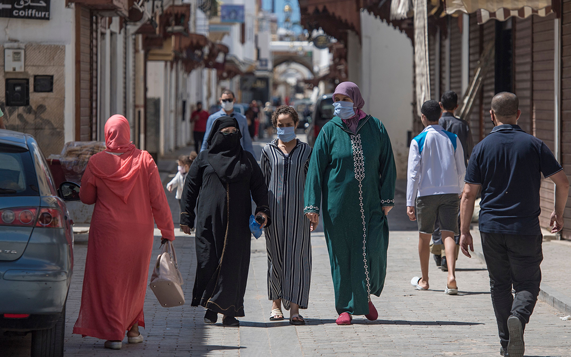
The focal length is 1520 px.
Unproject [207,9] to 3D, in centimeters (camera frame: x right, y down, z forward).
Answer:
(-344, -741, 6681)

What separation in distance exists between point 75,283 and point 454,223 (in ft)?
11.8

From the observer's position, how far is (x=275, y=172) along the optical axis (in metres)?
11.8

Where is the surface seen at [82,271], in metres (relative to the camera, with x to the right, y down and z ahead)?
(-2.05, 0.94, 15.35)

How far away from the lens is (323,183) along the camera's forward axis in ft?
37.9

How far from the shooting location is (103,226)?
9867 mm

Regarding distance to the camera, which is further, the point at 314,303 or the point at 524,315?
the point at 314,303

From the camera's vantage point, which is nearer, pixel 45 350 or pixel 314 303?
pixel 45 350

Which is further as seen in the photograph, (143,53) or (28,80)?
(143,53)

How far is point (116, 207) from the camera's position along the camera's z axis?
9922mm

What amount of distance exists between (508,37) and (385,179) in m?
13.6

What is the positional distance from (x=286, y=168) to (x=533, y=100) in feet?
32.1

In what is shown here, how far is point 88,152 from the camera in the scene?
1887 cm

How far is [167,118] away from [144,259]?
146ft

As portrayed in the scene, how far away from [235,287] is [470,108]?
46.0ft

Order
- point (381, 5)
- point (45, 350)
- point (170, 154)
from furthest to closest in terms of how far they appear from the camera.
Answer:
1. point (170, 154)
2. point (381, 5)
3. point (45, 350)

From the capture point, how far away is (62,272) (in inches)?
335

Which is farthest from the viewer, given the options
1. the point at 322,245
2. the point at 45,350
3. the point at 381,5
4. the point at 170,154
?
the point at 170,154

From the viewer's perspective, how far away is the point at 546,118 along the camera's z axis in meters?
20.0

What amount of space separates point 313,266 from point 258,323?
516 centimetres

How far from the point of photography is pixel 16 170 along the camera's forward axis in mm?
8680

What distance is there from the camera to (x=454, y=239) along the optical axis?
14.2 m

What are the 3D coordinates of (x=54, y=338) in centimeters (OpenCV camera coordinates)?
(-137, 94, 899)
